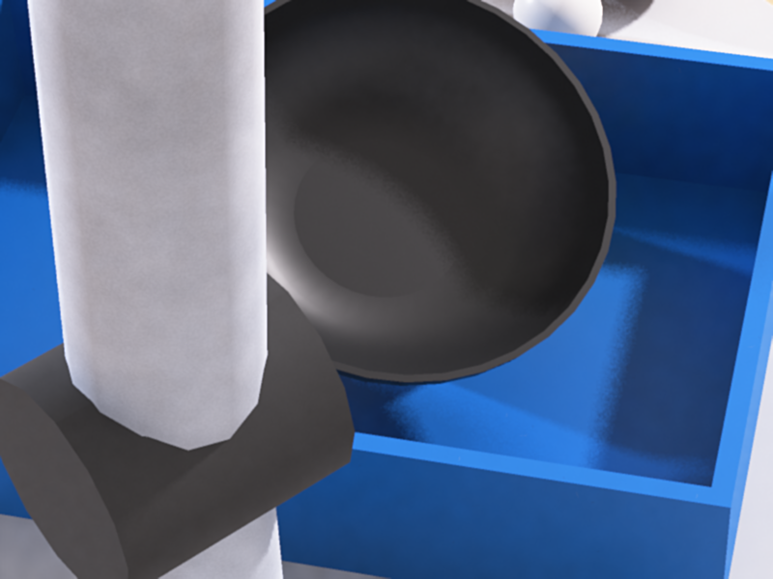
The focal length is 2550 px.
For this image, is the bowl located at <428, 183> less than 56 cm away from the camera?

nope

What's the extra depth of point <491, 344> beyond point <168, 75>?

About 36.7 cm.

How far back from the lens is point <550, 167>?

The camera is 106.8 cm from point <550, 167>.

